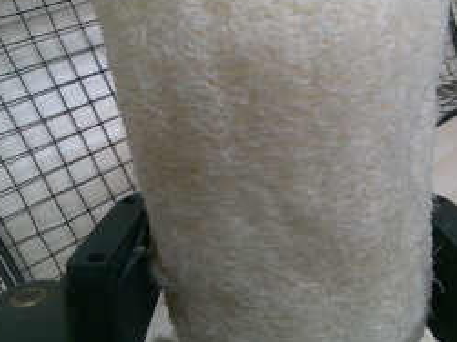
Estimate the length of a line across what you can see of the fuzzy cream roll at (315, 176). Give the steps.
Actual span ≈ 5.0 cm
Opposite edges: (137, 176), (430, 176)
Apparent span = 430 - 137 = 293 px
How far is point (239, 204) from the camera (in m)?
0.061
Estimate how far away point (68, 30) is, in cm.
20.6
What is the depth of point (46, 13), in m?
0.201
